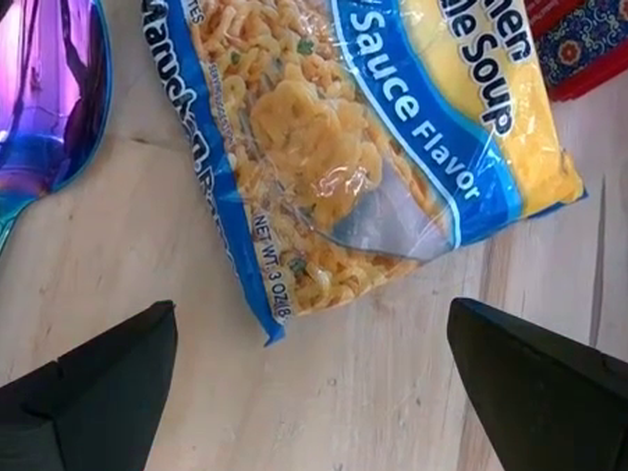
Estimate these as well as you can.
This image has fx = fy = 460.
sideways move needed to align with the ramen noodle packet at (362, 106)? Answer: 1 cm to the right, approximately.
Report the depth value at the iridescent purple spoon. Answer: I'd say 11 cm.
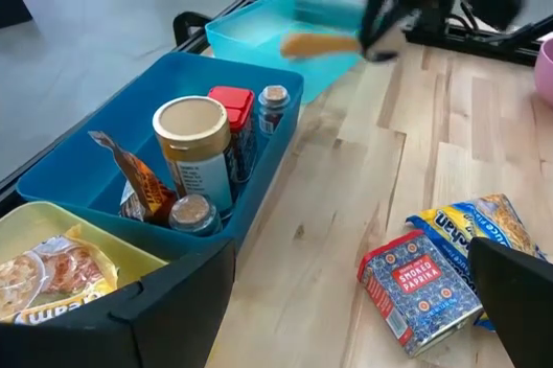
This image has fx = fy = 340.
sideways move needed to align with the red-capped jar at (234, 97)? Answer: 10 cm to the left, approximately.
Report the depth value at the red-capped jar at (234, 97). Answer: I'd say 35 cm.
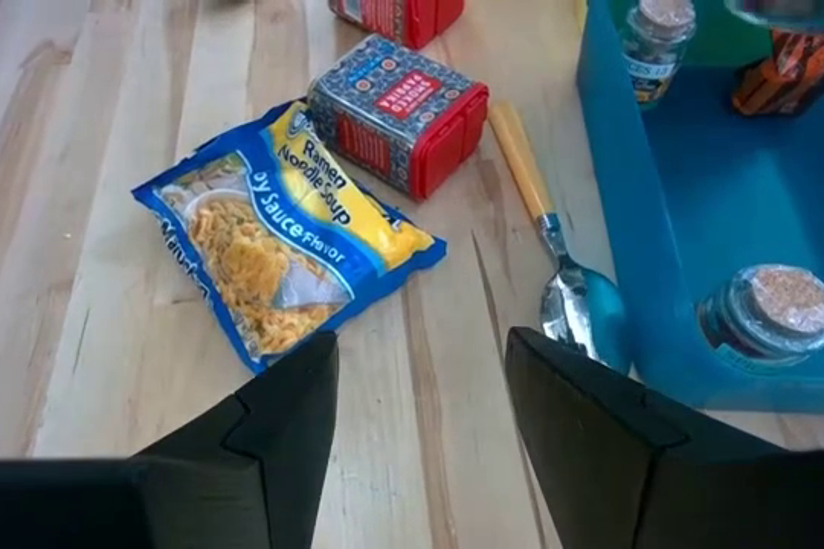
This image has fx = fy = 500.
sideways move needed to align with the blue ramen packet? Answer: 5 cm to the left, approximately.
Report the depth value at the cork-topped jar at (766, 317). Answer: I'd say 19 cm.
